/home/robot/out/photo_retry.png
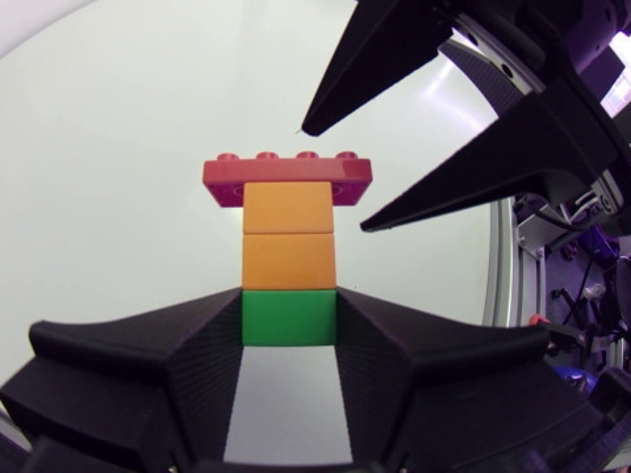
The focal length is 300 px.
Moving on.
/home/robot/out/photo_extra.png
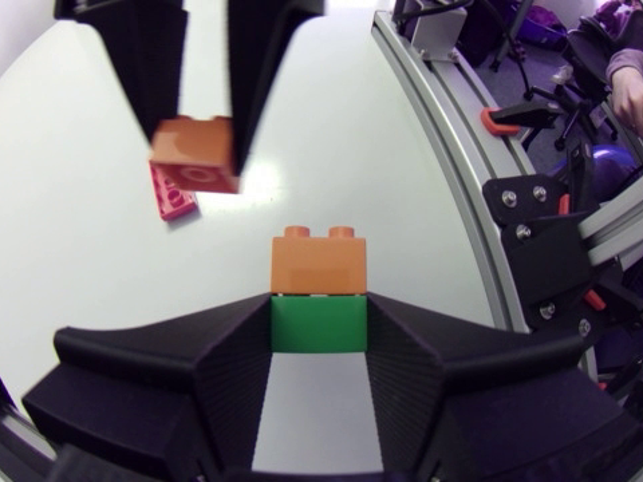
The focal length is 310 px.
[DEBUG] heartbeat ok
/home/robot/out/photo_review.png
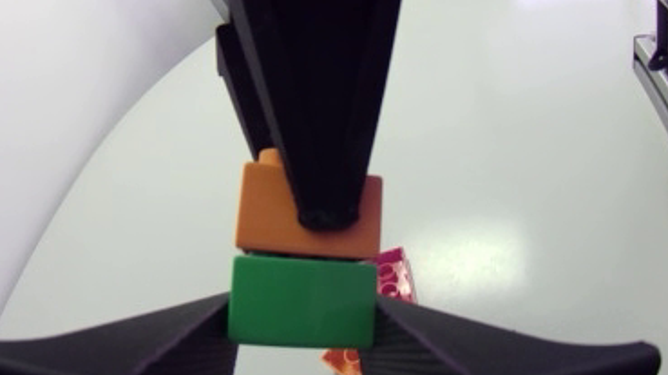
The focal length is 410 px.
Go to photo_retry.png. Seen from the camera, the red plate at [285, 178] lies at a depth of 0.109 metres.
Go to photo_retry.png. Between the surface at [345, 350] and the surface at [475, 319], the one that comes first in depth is the surface at [345, 350].
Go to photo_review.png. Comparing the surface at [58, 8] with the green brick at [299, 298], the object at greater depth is the surface at [58, 8].
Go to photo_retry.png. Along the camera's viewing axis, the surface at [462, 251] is 0.314 metres out.
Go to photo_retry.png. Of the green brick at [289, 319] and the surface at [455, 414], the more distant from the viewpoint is the green brick at [289, 319].
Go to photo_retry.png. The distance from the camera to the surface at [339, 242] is 0.272 metres.
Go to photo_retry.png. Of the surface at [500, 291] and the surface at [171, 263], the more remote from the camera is the surface at [500, 291].
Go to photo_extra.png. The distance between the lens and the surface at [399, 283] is 0.222 metres.
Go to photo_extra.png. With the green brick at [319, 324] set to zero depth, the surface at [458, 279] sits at 0.126 metres.
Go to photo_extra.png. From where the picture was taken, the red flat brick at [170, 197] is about 0.227 metres away.
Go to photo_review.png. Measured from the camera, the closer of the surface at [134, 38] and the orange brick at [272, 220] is the orange brick at [272, 220].
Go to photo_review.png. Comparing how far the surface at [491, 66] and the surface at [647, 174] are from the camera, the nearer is the surface at [647, 174].
